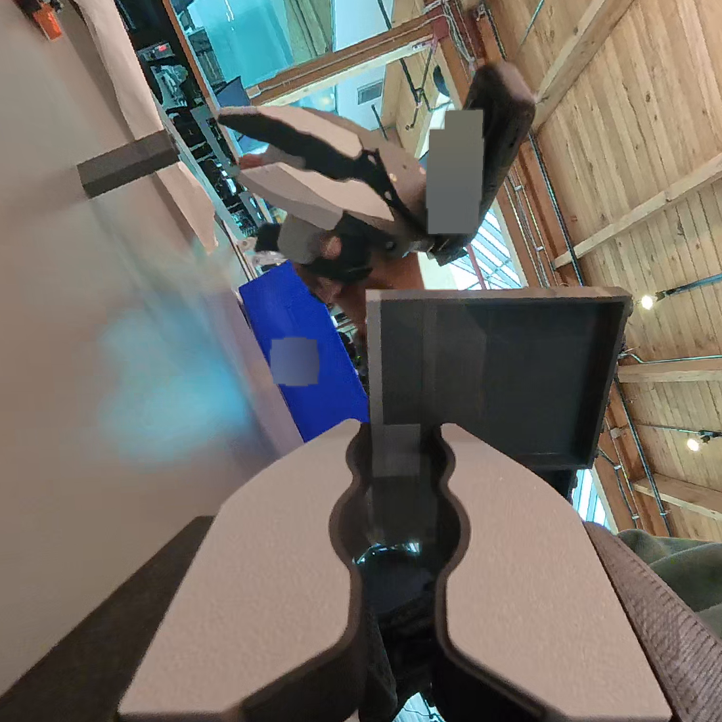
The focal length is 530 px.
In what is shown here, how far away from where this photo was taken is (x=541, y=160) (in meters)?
5.009

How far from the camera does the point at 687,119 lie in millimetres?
3583

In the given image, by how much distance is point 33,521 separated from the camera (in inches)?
4.91

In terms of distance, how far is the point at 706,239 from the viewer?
3685 mm

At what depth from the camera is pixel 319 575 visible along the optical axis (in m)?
0.077

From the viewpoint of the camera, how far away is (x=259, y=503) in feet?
0.311

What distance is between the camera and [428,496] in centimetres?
14.5

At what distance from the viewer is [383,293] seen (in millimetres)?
127

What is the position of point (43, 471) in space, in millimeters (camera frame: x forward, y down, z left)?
(138, 30, 79)

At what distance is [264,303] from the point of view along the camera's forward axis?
0.780 meters

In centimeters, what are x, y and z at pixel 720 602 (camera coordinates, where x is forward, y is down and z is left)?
(30.4, 15.9, -23.9)
